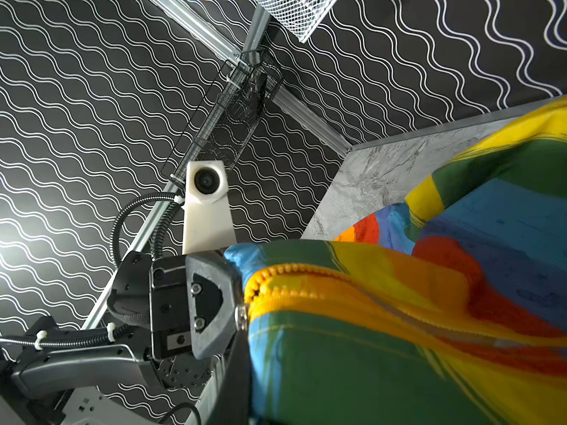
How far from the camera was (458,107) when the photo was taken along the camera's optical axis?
0.476 metres

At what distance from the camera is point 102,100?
1.800 ft

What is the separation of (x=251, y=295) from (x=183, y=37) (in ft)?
2.446

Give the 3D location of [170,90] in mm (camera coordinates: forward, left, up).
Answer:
(609, 311, 312)

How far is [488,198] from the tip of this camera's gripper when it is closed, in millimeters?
310

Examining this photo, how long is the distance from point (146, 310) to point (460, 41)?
0.530 metres

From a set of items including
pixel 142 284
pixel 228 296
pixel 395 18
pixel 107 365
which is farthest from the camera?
pixel 395 18

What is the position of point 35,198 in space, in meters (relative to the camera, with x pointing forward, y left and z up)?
(0.514, 0.615, 0.032)

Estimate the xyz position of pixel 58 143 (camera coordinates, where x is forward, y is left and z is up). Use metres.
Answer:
(0.521, 0.561, 0.160)

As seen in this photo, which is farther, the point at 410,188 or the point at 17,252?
the point at 17,252

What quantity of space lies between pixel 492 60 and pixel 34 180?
929 mm

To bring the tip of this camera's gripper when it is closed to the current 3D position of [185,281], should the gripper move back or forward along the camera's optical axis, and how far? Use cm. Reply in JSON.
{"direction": "forward", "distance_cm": 7.8}

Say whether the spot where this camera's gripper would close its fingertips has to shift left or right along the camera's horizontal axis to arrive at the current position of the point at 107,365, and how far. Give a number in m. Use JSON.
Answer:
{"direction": "left", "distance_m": 0.187}

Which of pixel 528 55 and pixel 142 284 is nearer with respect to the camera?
pixel 142 284

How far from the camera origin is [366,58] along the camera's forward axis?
482 millimetres

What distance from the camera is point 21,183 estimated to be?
500 millimetres

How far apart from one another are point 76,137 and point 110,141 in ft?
0.250

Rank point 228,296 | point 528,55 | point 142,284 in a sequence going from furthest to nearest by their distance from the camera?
point 528,55
point 142,284
point 228,296

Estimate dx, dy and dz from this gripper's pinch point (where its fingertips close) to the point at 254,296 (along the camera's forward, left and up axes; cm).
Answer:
(0.5, -0.1, 1.5)

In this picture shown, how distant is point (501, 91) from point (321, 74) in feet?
1.076

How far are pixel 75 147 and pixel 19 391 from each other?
503mm

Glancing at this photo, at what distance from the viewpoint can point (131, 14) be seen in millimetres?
555

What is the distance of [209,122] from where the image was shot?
2.097 feet

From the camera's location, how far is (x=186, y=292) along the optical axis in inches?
6.83

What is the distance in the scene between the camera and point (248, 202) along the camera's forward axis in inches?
28.48

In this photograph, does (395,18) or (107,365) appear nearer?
(107,365)

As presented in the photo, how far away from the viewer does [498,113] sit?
0.420 metres
